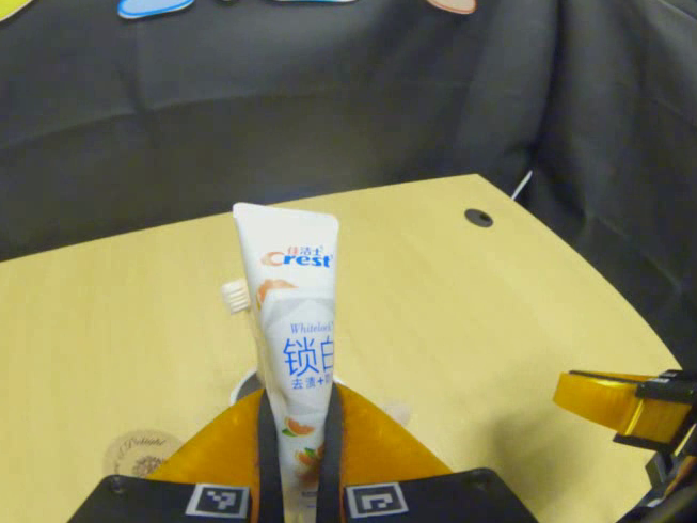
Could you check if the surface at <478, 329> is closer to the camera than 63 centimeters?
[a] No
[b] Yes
[b] Yes
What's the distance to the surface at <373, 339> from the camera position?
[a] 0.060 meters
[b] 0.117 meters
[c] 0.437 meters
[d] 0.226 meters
[c] 0.437 meters
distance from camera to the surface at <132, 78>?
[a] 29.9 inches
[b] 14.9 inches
[b] 14.9 inches
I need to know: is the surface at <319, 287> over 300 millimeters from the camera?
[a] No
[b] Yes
[a] No
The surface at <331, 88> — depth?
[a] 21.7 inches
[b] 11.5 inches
[a] 21.7 inches
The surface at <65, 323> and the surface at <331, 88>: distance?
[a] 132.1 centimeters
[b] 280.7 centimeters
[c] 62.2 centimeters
[c] 62.2 centimeters
